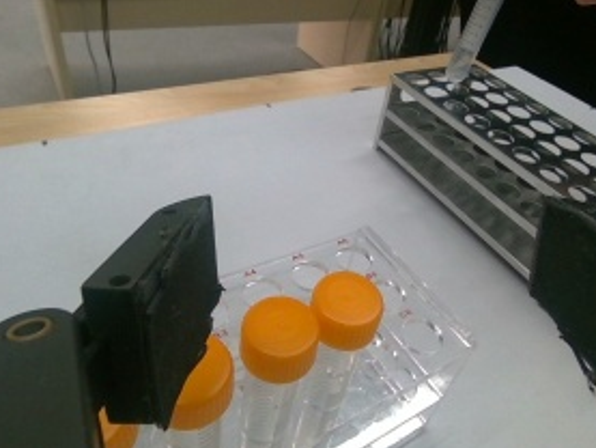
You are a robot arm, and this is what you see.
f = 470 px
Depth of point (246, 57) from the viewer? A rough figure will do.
2.24m
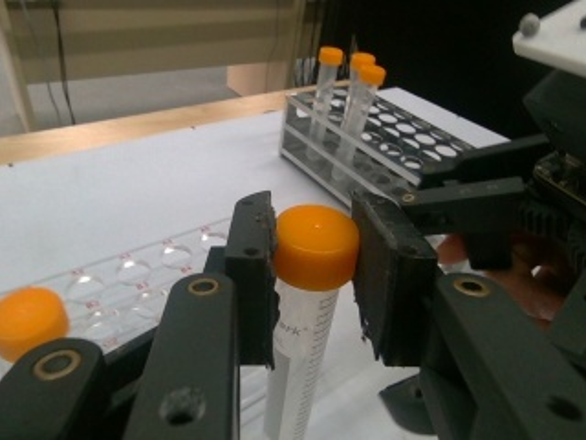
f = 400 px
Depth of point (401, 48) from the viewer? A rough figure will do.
1.40m
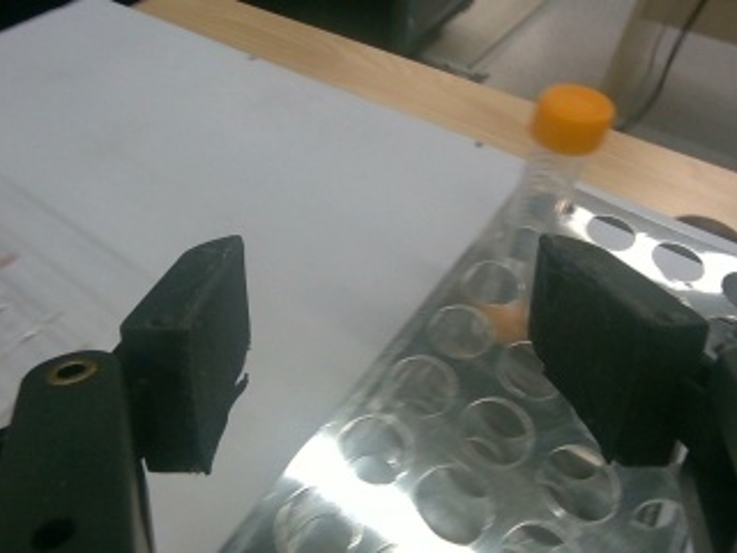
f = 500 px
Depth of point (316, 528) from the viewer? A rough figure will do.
0.12m
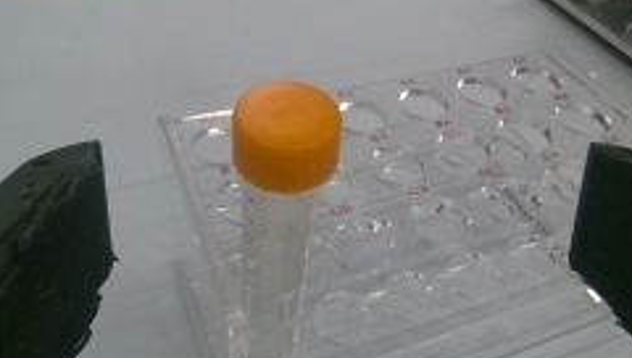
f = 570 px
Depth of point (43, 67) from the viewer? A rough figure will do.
0.31m
